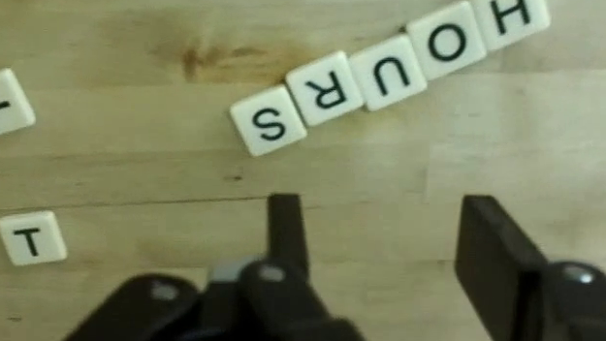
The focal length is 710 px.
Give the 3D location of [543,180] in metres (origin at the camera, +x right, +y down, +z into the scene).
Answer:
(0.078, 0.003, 0.239)

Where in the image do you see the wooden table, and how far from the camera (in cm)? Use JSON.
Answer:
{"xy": [141, 237], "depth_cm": 24.0}

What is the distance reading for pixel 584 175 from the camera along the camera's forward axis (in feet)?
0.79

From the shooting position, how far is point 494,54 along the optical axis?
0.704 feet

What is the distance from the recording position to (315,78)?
211 millimetres

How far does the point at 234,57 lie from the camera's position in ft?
0.69

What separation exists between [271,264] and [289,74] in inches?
3.75

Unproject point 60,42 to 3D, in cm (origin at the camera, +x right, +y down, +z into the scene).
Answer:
(-7.1, -3.8, 20.3)

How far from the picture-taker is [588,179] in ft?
0.79

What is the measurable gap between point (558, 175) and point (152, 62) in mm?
135

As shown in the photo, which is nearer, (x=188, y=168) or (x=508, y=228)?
(x=508, y=228)

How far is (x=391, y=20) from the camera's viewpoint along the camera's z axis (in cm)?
20.8

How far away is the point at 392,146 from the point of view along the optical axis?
229 millimetres

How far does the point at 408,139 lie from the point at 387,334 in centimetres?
8.2

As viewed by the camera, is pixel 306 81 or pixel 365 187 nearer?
pixel 306 81

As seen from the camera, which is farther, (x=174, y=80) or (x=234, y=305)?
(x=174, y=80)

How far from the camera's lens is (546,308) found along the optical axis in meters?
0.12
